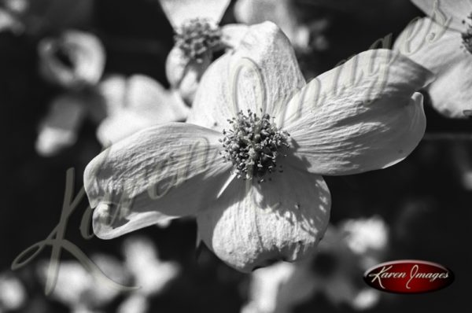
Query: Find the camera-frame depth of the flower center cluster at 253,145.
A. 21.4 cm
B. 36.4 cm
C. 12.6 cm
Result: A.
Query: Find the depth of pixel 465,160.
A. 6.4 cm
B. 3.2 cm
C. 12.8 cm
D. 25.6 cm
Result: D.
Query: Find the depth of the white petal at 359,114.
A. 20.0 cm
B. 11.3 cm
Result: A.
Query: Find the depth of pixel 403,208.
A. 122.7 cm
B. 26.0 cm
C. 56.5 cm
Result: B.
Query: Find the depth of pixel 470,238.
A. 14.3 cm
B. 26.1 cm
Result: B.
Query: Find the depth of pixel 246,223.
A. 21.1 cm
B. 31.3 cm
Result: A.
